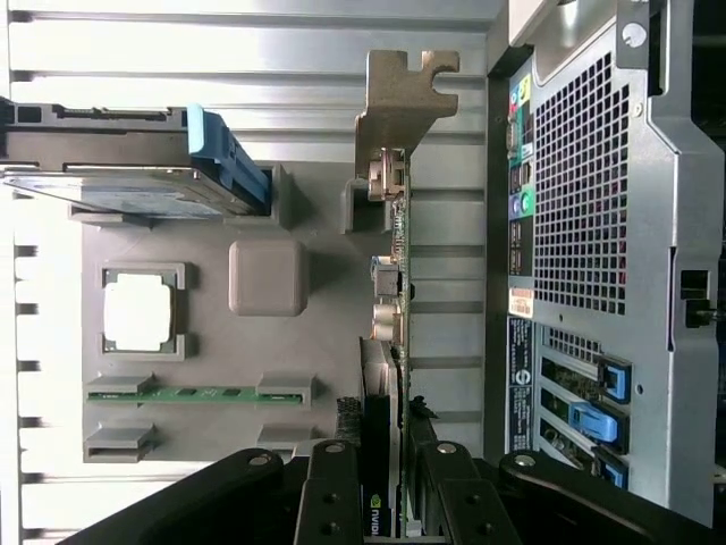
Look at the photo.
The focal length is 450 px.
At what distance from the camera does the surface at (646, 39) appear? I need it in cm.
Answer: 16.3
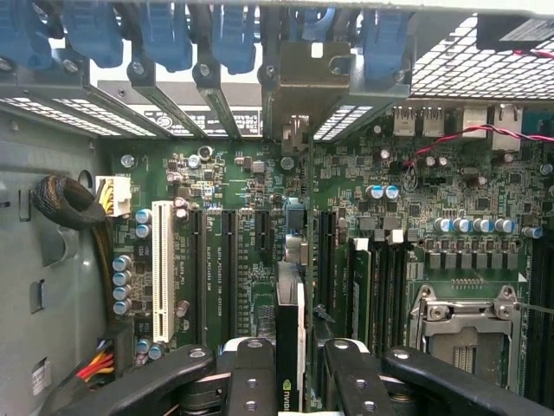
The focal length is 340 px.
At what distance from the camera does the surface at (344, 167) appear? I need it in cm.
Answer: 21.7
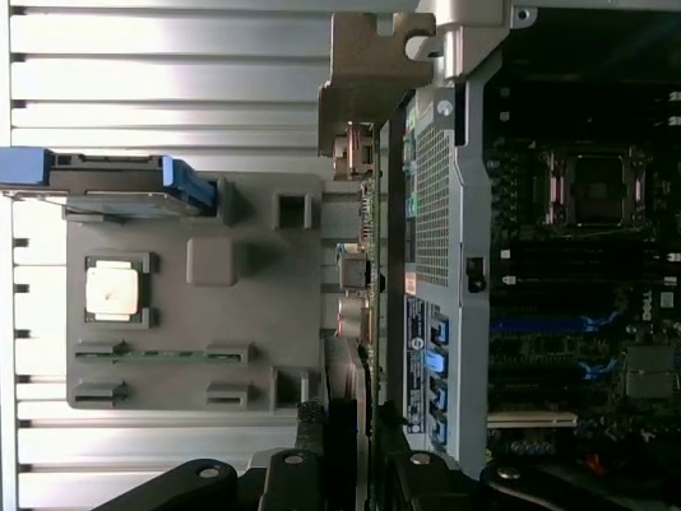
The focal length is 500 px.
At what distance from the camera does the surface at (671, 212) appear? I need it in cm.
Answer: 44.5
